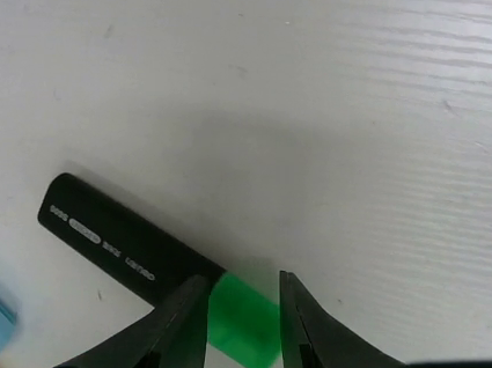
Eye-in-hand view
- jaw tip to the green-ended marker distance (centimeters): 3.9
